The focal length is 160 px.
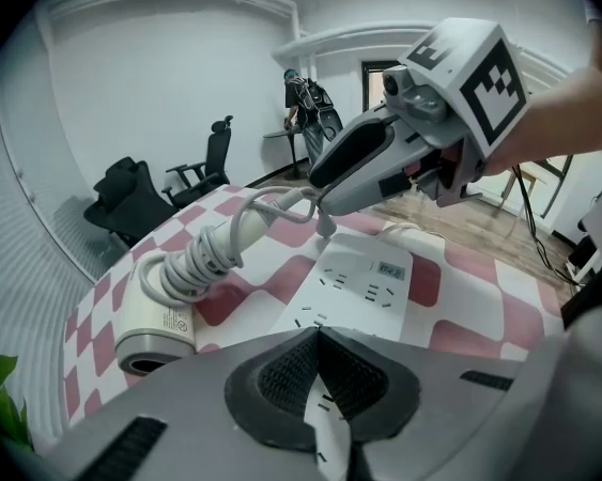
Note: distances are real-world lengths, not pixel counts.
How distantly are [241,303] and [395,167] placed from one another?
19.9 cm

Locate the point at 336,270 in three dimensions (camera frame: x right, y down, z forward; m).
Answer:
(0.034, 0.029, 0.150)

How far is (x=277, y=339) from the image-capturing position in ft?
0.28

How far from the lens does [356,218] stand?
0.831ft

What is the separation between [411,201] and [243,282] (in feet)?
7.07

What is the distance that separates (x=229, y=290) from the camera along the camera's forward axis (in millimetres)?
188

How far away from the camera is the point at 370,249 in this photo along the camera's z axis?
165 millimetres

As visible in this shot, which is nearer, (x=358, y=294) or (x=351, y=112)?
(x=358, y=294)

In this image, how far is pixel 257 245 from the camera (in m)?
0.24

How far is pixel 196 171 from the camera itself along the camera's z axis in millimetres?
1278

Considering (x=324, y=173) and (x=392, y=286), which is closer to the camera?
(x=392, y=286)

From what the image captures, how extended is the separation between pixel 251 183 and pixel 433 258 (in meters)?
2.86

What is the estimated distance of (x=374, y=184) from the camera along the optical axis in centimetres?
11.7

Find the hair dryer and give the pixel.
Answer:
[150,324]

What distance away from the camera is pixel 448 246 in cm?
17.7

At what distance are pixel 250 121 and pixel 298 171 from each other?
1.18 m

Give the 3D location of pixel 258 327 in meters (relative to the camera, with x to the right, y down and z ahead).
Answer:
(-0.045, 0.087, 0.149)

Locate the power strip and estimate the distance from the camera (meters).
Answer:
(365, 286), 0.131 meters

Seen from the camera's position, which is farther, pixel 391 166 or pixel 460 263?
pixel 460 263
